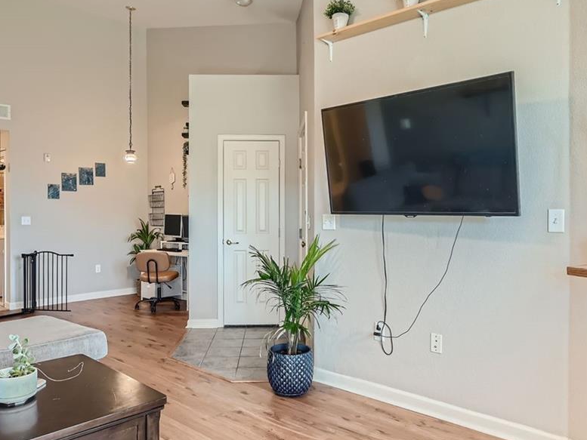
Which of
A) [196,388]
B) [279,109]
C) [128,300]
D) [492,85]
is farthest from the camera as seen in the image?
[128,300]

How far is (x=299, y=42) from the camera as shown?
4.93m

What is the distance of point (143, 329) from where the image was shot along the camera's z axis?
491cm

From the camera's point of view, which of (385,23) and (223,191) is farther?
(223,191)

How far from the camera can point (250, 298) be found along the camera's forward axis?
5.02 m

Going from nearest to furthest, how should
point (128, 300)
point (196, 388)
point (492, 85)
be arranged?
point (492, 85), point (196, 388), point (128, 300)

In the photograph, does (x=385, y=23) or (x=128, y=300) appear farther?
(x=128, y=300)

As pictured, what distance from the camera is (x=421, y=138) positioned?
2623 mm

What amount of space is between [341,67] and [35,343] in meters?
2.50

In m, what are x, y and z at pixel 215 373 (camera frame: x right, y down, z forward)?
(-0.58, 1.14, 3.57)

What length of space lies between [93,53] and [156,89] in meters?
0.90

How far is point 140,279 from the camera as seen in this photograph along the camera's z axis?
6.26 metres

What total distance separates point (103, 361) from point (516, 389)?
2.96m

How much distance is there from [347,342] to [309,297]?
0.42 m

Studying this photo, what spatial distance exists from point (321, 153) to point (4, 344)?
2.25 m

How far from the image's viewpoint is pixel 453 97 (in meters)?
2.48

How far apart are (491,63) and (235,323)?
3507 mm

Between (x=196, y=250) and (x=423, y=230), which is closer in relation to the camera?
(x=423, y=230)

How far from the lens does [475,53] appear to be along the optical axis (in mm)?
2714

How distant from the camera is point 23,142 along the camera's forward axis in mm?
5646

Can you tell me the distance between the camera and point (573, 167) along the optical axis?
244 cm

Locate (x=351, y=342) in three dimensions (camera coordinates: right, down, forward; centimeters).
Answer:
(38, 82, 325)

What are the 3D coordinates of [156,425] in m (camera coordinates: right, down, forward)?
(-0.52, 0.78, 1.82)
